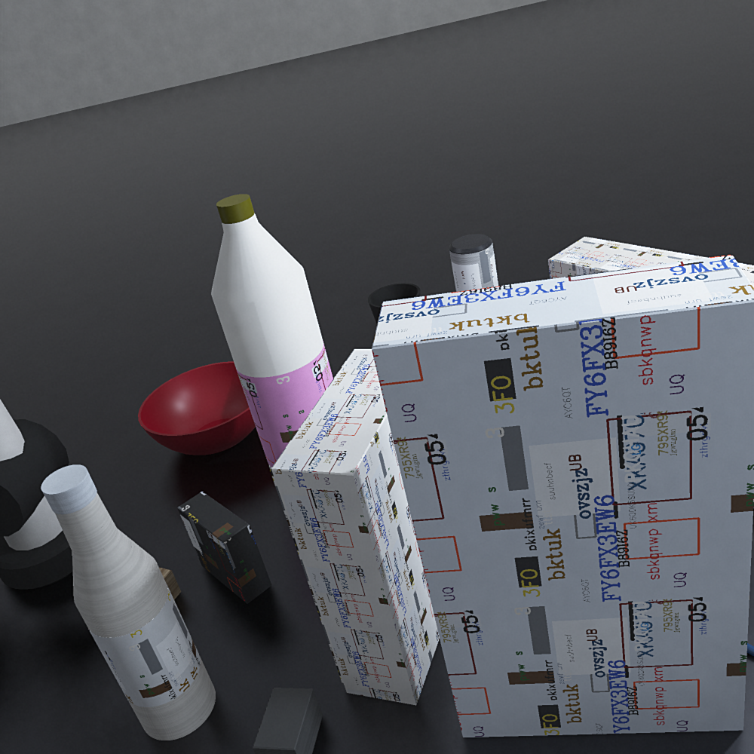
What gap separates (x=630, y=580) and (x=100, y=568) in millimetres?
340

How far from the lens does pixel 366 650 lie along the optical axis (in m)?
0.577

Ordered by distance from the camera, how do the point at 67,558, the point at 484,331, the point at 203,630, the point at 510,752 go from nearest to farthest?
the point at 484,331, the point at 510,752, the point at 203,630, the point at 67,558

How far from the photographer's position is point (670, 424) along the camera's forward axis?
41.0 cm

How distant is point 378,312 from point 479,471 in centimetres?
59.0

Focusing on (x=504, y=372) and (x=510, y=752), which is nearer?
(x=504, y=372)

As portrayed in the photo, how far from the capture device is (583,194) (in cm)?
141.3

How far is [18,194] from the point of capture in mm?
2308

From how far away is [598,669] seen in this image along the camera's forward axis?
512 mm

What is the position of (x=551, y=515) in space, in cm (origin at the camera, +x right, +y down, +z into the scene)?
(9.8, 7.7, 45.0)

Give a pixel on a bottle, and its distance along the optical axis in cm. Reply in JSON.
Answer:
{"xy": [130, 612], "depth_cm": 54.9}

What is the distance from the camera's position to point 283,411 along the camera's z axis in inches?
30.11

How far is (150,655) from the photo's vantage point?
22.43 inches

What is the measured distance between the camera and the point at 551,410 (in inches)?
16.28

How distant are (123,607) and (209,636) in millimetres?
168

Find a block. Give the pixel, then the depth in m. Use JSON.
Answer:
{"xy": [289, 722], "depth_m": 0.566}

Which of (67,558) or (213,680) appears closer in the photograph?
(213,680)

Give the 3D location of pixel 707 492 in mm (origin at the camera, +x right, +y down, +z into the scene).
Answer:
(177, 62, 430)

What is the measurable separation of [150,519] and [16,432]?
16.8 cm
